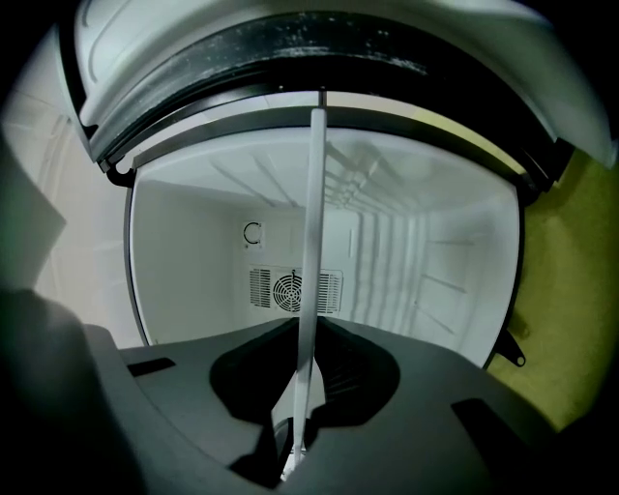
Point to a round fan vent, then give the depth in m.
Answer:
[289, 290], 0.300 m

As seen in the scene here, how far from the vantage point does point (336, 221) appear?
292mm

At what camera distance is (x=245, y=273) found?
1.022 feet

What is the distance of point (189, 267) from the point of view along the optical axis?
18.5cm

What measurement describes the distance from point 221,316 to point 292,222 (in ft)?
0.818

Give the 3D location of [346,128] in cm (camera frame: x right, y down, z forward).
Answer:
(2.5, -7.6, 7.8)

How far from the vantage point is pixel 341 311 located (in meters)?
0.301

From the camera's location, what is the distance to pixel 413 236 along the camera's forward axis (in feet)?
0.866

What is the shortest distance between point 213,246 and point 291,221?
15.8cm

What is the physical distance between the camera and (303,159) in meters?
0.115

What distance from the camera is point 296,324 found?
0.303 ft

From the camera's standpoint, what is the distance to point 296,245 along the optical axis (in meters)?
0.298

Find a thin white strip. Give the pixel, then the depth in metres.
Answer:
(311, 250), 0.077 metres

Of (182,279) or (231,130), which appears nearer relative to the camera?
(231,130)

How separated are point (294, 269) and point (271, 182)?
0.632ft

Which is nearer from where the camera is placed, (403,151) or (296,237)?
(403,151)

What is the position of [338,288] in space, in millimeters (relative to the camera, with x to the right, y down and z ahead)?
(66, 92, 300)

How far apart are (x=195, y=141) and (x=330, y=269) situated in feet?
0.941

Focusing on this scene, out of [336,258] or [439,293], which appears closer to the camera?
[439,293]
